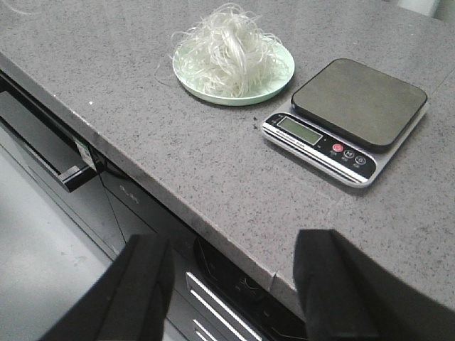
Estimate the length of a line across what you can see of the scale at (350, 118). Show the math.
Real size: about 14.0 cm
Opposite edges: (300, 88), (399, 146)
Apparent size = sqrt((399 - 300)^2 + (146 - 88)^2) = 115 px
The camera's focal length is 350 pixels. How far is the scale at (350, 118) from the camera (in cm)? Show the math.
Distance = focal length * real size / apparent size = 350 * 14.0 / 115 = 42.6 cm
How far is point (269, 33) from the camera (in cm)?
62.1
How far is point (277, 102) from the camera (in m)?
0.502
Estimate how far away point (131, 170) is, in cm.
43.6
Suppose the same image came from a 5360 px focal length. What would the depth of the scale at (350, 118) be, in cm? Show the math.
Distance = focal length * real size / apparent size = 5360 * 14.0 / 115 = 652.5 cm
